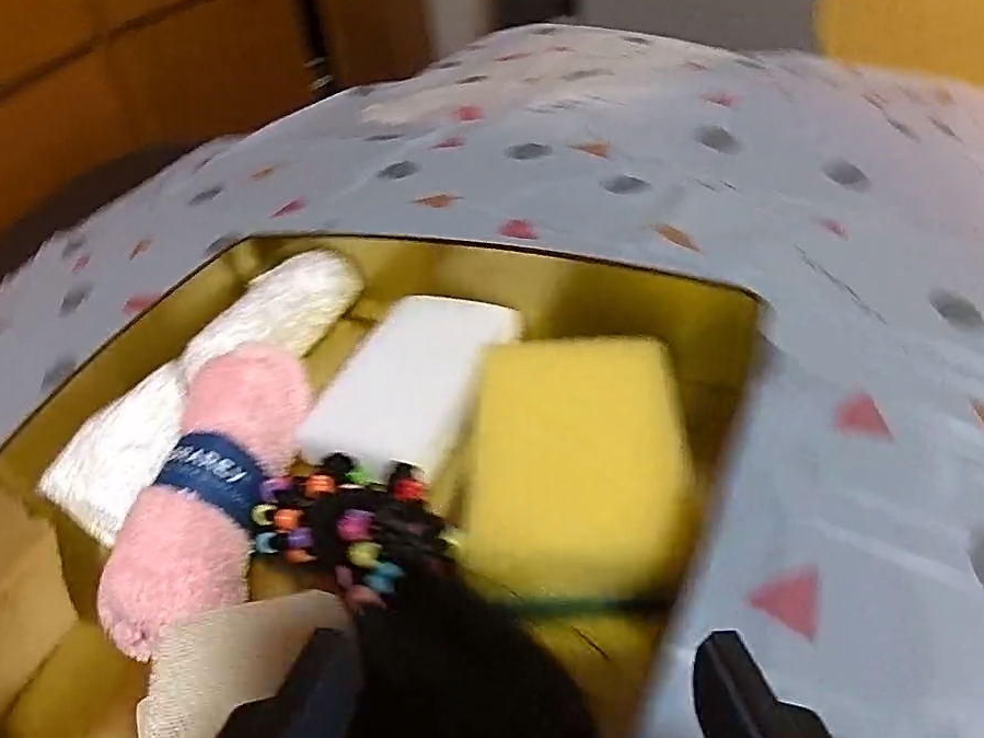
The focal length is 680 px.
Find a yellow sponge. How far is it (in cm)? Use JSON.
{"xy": [579, 461], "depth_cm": 21.1}
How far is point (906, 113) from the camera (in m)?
0.526
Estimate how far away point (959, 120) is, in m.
0.553
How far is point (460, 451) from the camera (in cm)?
25.3
